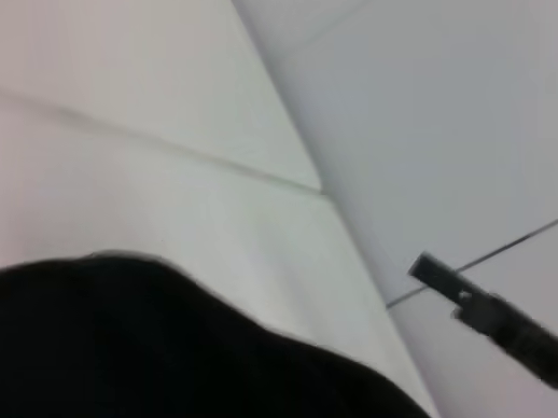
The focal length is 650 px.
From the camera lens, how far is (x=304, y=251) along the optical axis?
0.651 meters

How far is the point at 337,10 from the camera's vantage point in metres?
0.847

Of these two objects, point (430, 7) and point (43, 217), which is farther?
point (430, 7)

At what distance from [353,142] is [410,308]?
8.60 inches

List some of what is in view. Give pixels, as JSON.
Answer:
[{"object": "shirt", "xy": [116, 362]}]

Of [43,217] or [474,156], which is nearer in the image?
[43,217]

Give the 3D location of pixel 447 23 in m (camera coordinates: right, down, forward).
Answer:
(0.203, -0.224, 0.786)

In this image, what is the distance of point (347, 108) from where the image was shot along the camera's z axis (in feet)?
2.750

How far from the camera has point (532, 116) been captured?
743 millimetres

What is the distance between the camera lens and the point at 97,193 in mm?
402

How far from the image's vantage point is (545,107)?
2.420 ft

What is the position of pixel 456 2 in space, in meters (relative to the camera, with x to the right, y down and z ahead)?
(0.212, -0.248, 0.782)

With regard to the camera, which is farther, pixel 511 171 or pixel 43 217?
pixel 511 171

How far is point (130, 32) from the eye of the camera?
1.841ft

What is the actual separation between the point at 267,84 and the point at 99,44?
359 millimetres

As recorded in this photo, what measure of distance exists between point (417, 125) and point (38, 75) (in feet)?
1.649

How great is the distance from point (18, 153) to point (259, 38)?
0.585 m

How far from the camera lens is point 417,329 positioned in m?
0.790
